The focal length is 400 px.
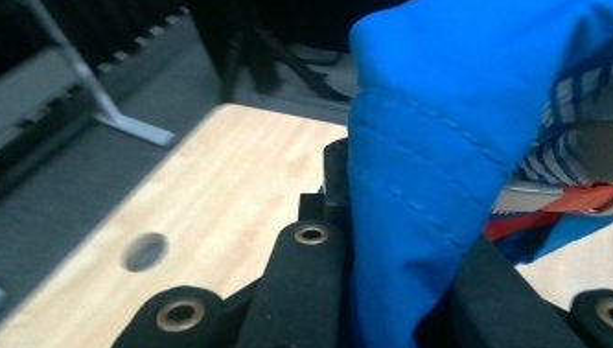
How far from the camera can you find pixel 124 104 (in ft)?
6.120

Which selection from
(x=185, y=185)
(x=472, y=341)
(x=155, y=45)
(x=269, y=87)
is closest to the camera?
(x=472, y=341)

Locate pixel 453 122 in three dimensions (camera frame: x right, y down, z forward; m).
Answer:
(0.022, -0.008, 0.058)

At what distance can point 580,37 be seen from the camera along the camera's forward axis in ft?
0.199

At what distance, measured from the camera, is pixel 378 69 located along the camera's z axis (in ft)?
0.213

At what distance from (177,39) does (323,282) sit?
2.427m

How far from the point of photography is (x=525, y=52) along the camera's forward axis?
0.193ft

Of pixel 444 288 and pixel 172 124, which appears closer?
pixel 444 288

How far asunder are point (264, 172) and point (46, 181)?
150.7 centimetres

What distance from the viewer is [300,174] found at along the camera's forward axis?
0.470m

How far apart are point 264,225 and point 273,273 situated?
36.8 cm

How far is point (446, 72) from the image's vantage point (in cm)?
6.1

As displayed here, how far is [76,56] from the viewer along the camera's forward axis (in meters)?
1.518

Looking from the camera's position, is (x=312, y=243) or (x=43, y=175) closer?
(x=312, y=243)

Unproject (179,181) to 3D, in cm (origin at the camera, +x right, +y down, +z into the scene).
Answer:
(-16.0, 0.9, 51.1)

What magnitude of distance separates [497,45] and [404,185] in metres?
0.026

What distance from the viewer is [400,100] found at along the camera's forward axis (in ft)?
0.202

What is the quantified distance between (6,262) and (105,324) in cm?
126.3

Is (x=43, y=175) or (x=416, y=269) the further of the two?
(x=43, y=175)

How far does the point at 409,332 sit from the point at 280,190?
399 millimetres

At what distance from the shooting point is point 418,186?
61mm

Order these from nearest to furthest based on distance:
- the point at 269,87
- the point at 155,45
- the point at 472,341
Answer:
1. the point at 472,341
2. the point at 269,87
3. the point at 155,45

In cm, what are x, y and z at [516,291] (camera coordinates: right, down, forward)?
(3.3, 1.8, 6.2)
